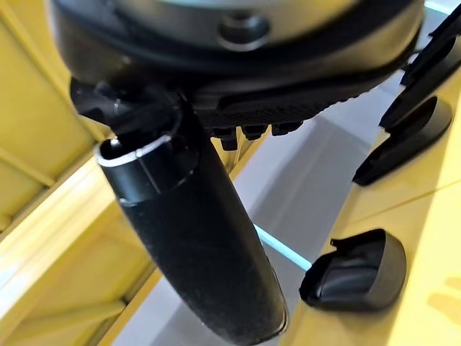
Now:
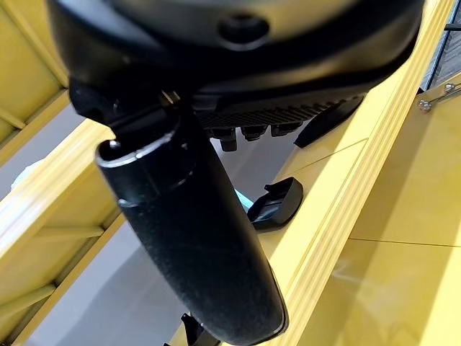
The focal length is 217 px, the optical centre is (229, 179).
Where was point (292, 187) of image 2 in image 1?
[386, 244]
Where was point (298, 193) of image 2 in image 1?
[398, 254]
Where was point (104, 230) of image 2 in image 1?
[125, 304]
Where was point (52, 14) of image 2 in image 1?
on the gripper
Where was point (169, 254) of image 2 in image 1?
on the gripper
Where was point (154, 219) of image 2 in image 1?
on the gripper
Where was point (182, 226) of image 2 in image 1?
on the gripper
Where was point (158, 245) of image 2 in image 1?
on the gripper
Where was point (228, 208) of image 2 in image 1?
on the gripper
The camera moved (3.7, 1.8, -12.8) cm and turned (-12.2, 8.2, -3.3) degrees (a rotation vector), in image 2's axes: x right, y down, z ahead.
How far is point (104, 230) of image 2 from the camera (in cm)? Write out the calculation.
In image 1: (125, 304)
Lens distortion: small
With the camera's turn undone = (125, 304) rotated by (12.2, -8.2, 3.3) degrees = (90, 249)
Parallax in y = 249 − 230 = 19 px
Pixels from centre = 249 − 179 = 70 px
Depth = (focal length × move down − pixels from centre × move ahead) / parallax = (217 × 1.8 − 70 × (-12.8)) / 19 = (390.6 − (-896)) / 19 = 1286.6 / 19 = 67.7 cm
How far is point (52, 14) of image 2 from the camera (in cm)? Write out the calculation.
In image 1: it moves with the camera, so can't triangulate
Depth by eye ≈ 4.5 cm
